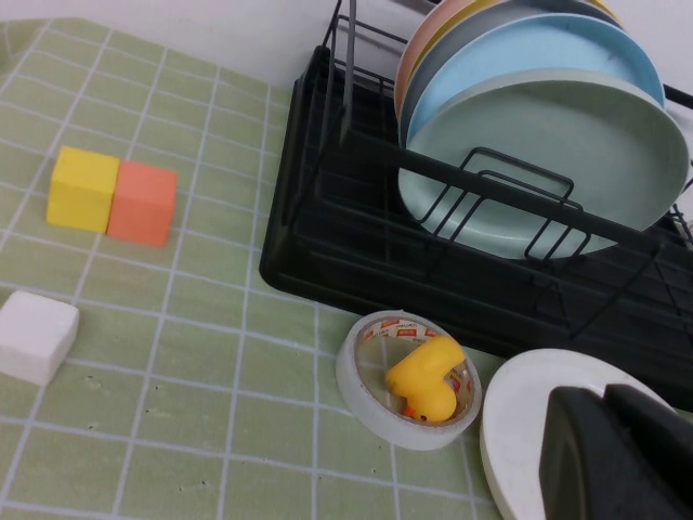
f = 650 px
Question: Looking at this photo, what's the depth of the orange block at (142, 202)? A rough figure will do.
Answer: Maybe 42 centimetres.

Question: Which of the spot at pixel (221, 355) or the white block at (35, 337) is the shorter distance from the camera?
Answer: Pretty sure it's the white block at (35, 337).

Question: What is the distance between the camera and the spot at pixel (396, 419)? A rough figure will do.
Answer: The depth is 40 centimetres.

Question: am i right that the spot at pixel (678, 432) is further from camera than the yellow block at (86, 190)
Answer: no

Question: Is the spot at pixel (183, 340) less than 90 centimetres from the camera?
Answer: yes

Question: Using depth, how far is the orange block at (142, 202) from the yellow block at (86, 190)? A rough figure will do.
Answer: Straight line: 3 centimetres.

